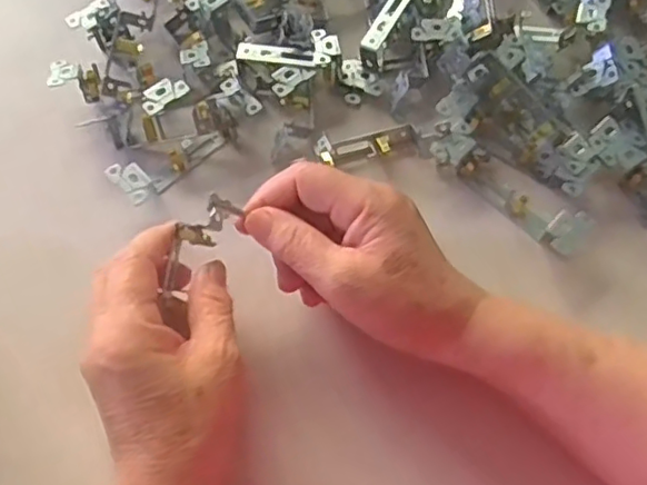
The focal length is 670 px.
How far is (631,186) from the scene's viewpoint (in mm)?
433

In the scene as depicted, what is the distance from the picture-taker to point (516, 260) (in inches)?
16.55

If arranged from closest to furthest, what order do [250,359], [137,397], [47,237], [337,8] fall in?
[137,397] < [250,359] < [47,237] < [337,8]

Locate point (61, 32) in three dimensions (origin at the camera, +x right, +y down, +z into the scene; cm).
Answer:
(-19.1, -15.3, 49.0)

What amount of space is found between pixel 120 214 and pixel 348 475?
0.22 metres

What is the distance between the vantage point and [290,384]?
0.39 meters

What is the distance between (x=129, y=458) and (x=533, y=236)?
272 millimetres

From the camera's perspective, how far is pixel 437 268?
1.137 ft

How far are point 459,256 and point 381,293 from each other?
114 millimetres

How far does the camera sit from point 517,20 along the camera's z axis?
481 mm

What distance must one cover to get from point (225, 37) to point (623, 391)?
351mm

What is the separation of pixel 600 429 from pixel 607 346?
0.136 feet

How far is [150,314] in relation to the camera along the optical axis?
33.2cm

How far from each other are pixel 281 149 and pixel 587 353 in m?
0.23

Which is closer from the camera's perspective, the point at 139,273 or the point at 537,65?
the point at 139,273

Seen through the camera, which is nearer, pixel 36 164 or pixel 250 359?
pixel 250 359

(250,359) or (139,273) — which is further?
(250,359)

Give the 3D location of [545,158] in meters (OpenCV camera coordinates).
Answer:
(0.141, -0.054, 0.428)

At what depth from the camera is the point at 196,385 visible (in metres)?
0.32

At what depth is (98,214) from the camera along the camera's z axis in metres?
0.44

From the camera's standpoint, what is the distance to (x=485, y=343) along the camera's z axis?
0.34 metres

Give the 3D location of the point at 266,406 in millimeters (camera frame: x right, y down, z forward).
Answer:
(-33, 94, 386)

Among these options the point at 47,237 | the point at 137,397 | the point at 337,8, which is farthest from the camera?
the point at 337,8
